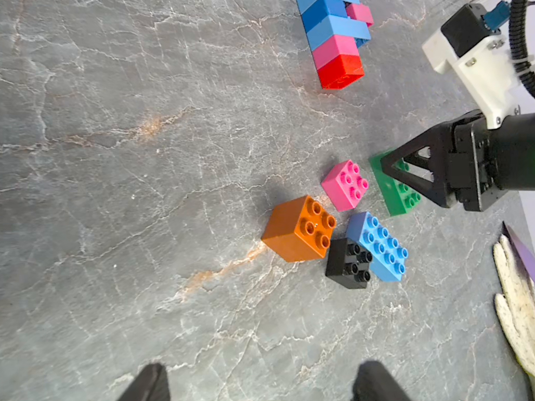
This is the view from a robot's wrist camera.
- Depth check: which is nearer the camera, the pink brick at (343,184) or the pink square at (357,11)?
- the pink brick
